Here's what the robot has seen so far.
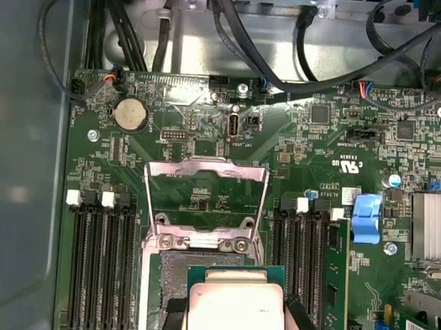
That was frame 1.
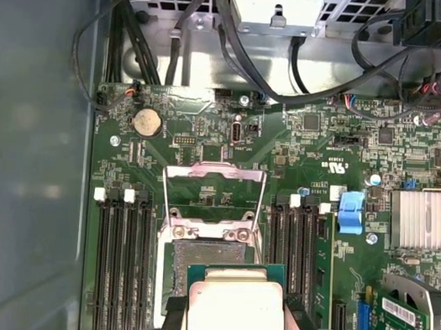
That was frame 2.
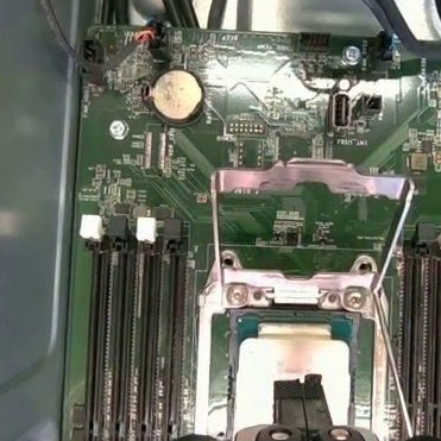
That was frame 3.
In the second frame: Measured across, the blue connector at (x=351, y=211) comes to 1.8 centimetres.
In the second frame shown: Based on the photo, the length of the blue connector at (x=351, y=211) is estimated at 3.1 centimetres.
